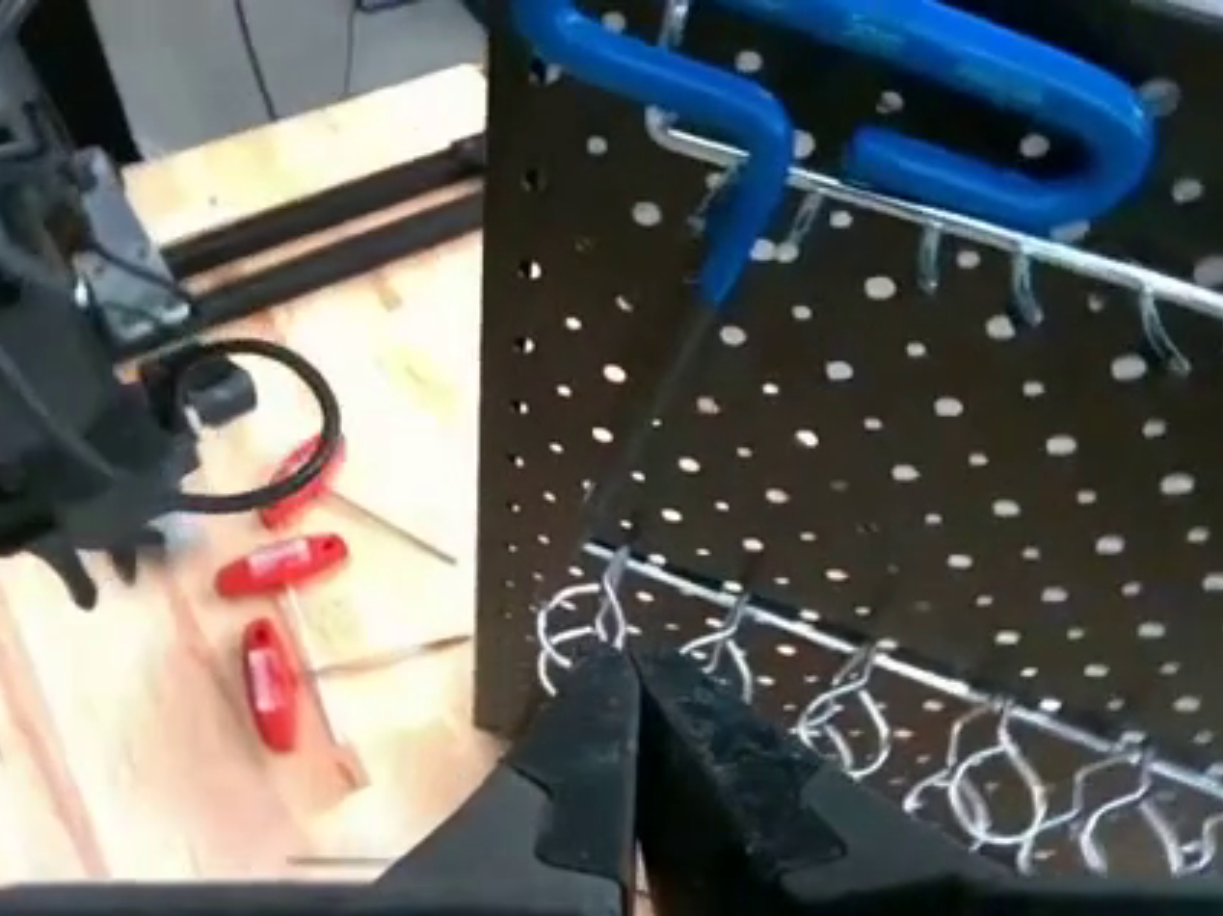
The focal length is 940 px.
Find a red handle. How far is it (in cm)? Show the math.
Pixel: (293, 562)
Opposite edges: (214, 582), (345, 549)
Span in pixels = √((345 - 214)² + (582 - 549)²) = 135 px
Physical span ≈ 7.7 cm
Depth = focal length · physical span / span in pixels = 940 · 7.7 / 135 = 53.6 cm
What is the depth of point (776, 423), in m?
0.23
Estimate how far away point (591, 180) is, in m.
0.19
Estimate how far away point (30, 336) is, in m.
0.29
